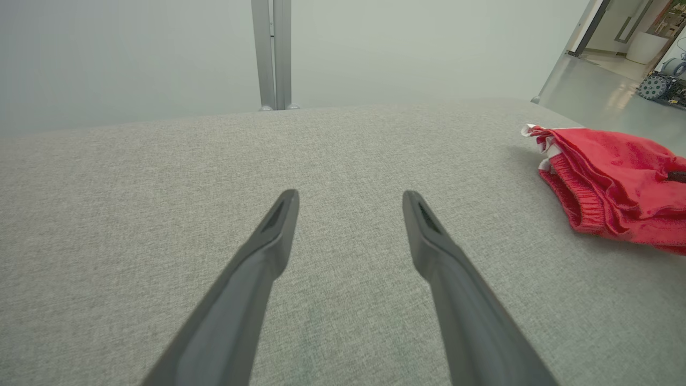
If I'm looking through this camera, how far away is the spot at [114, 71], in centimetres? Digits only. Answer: 48.9
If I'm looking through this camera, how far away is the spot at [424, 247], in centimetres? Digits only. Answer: 8.2
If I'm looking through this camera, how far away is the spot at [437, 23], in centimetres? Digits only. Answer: 67.3
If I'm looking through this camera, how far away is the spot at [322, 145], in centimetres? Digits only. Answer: 29.0
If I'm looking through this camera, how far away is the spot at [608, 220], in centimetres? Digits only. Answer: 21.4
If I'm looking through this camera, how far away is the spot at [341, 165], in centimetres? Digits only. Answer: 26.3
